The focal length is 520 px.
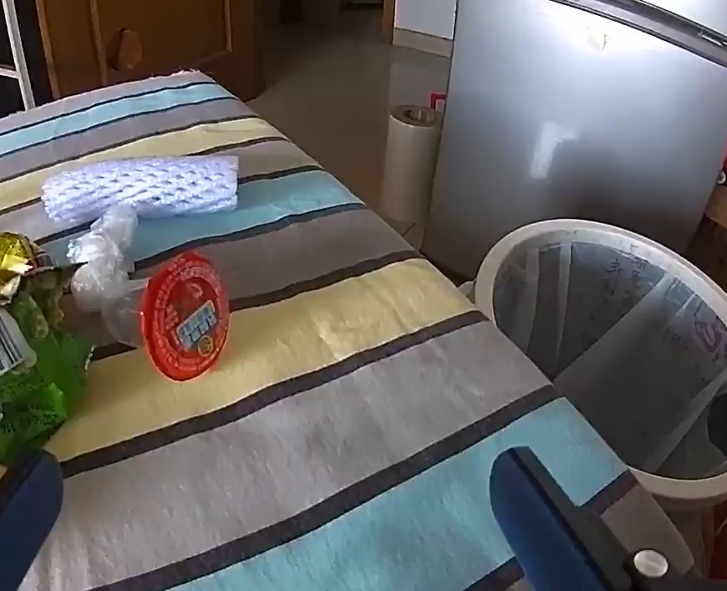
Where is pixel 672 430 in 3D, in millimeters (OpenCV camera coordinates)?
(269, 110, 373)

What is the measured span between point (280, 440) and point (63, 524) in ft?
0.269

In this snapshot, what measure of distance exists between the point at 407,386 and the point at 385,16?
2704 millimetres

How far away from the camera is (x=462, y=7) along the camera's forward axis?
0.710m

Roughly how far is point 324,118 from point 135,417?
62.52 inches

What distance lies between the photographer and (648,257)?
38.0 centimetres

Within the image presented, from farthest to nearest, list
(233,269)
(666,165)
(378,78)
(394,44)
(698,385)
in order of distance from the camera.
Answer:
(394,44) > (378,78) > (666,165) > (698,385) > (233,269)

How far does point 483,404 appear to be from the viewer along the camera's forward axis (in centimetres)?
19.6

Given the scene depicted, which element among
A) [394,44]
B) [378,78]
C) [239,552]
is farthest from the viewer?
[394,44]

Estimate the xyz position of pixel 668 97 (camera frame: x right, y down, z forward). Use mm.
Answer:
(454, -279, 610)

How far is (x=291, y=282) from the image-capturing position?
23.9 cm

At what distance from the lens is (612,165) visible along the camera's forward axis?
722 mm

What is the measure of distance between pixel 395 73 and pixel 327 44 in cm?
53.6

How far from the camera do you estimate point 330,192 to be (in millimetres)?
303

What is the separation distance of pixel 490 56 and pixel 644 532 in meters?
0.744

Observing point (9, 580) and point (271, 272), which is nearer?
point (9, 580)

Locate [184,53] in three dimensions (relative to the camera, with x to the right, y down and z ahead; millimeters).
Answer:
(-510, -732, 1347)

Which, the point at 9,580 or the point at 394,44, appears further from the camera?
the point at 394,44

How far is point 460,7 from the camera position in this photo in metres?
0.714

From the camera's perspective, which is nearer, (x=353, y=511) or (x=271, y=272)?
(x=353, y=511)

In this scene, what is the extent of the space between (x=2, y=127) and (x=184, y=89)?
176 millimetres

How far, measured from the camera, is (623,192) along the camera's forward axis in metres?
0.735

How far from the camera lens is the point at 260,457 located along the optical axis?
168 mm
